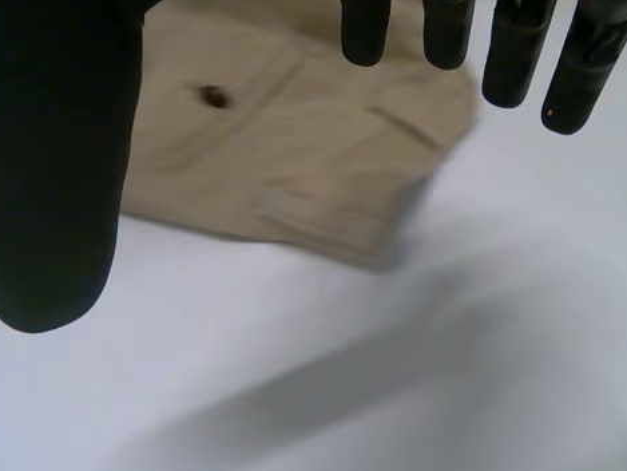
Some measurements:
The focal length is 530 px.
Question: From where this photo was taken, how far away is point (606, 220)? Tell me briefly.
Answer: Seen from the camera, point (606, 220) lies at a depth of 0.286 metres.

Question: From where this photo was taken, how far away is point (603, 372)? Tell me briefly.
Answer: Seen from the camera, point (603, 372) lies at a depth of 0.212 metres.

Question: From where this photo was taken, how far away is point (201, 373)? Tell me briefly.
Answer: Seen from the camera, point (201, 373) lies at a depth of 0.207 metres.

Question: From where this photo was taken, how far away is point (516, 229)? Tell me briefly.
Answer: Seen from the camera, point (516, 229) lies at a depth of 0.270 metres.

Question: From where this photo was taken, how far away is point (479, 408)? Tell me briefly.
Answer: Seen from the camera, point (479, 408) lies at a depth of 0.193 metres.

Question: From where this photo was taken, how far away is point (534, 345)? Tell me briefly.
Answer: Seen from the camera, point (534, 345) lies at a depth of 0.218 metres.

Question: Point (362, 438) is how far from the camera? Tell me briefly.
Answer: Measured from the camera, point (362, 438) is 0.185 metres away.

Question: Based on this photo, what's the distance between point (534, 345) and point (606, 220)? Tell me briefly.
Answer: Measured point to point, point (534, 345) and point (606, 220) are 0.113 metres apart.

